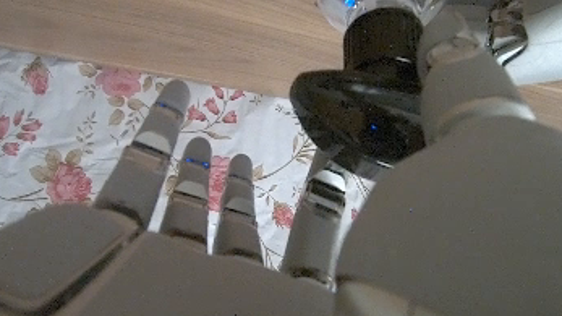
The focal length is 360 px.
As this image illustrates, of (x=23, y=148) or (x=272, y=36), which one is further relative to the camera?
(x=23, y=148)

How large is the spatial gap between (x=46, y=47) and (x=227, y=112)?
10.04 inches

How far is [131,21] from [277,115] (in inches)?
9.85

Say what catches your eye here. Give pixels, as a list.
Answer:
- pump (363, 99)

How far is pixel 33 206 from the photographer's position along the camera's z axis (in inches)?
18.89

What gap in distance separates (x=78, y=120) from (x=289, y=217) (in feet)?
1.101

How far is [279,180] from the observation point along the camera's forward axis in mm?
575

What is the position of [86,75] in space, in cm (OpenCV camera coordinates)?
(-28.1, -10.9, 52.5)

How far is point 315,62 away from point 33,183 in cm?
40.9

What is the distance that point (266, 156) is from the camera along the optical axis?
1.884 ft

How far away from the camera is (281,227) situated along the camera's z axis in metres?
0.565

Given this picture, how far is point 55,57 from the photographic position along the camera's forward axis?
0.514 m

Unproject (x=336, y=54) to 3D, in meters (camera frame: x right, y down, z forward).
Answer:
(0.070, -0.121, 0.465)

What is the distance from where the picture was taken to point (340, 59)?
475 millimetres

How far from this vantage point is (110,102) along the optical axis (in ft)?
1.735

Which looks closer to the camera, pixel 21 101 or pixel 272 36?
pixel 272 36

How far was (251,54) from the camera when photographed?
0.475 meters
